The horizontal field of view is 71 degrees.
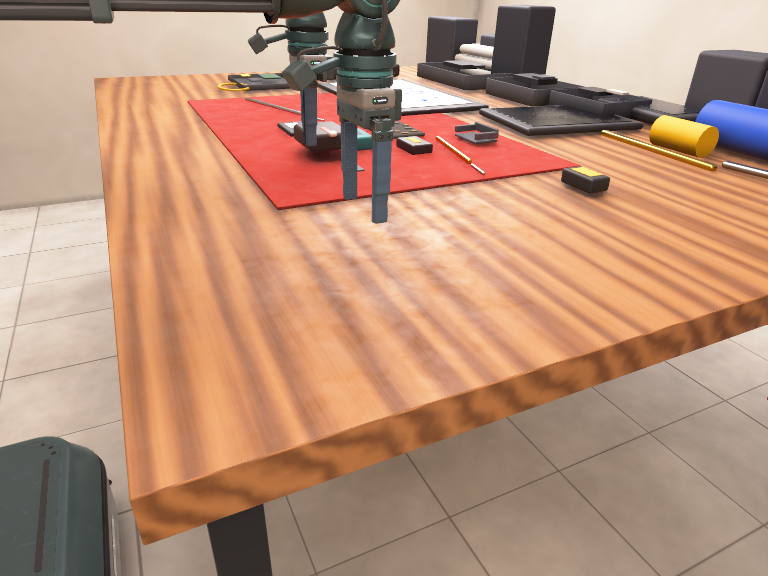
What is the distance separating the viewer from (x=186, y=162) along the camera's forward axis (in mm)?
1045

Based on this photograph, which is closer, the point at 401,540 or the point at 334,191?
the point at 334,191

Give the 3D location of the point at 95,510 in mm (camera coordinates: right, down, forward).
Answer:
(-524, 404, 973)

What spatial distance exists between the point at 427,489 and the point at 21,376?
49.58 inches

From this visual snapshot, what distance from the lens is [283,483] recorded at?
41.9cm

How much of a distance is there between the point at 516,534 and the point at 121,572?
2.726 feet

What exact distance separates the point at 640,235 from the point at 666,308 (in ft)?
0.701

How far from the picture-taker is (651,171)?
3.495ft

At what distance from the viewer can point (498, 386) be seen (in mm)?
484

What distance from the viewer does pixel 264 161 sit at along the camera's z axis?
103.9cm

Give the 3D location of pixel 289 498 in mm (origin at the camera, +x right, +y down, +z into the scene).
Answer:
(-221, 492, 1252)

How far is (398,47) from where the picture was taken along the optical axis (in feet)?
10.795

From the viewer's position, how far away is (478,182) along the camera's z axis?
97.9 cm

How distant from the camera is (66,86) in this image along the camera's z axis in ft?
8.678

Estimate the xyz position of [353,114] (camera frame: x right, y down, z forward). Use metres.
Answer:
(-0.034, -0.196, 0.605)

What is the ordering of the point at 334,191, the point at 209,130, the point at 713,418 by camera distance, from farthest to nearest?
the point at 713,418 → the point at 209,130 → the point at 334,191

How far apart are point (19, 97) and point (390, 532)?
2689 mm

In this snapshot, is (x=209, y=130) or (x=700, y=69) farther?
(x=700, y=69)

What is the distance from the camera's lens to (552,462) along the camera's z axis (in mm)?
1367

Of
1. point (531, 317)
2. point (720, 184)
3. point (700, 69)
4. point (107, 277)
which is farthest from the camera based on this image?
point (107, 277)

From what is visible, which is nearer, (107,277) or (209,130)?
(209,130)

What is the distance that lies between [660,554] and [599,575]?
0.157m

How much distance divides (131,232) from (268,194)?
22.1 centimetres
